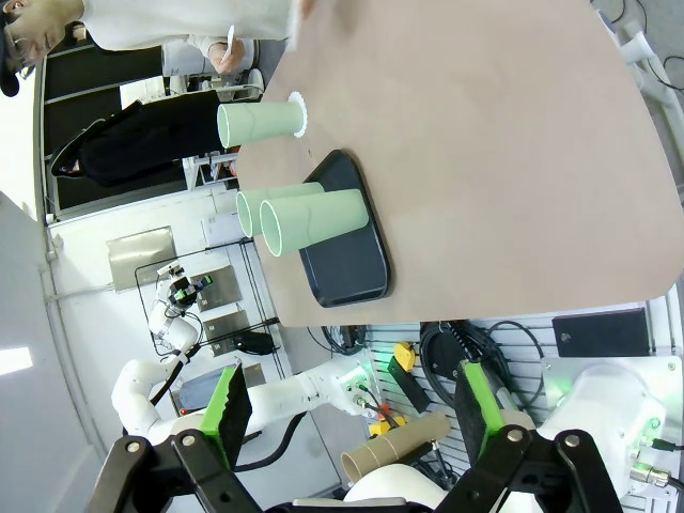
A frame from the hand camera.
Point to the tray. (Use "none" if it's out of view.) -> 348,257
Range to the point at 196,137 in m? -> 2.30 meters
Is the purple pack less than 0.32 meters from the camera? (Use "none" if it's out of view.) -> none
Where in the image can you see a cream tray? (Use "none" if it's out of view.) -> none
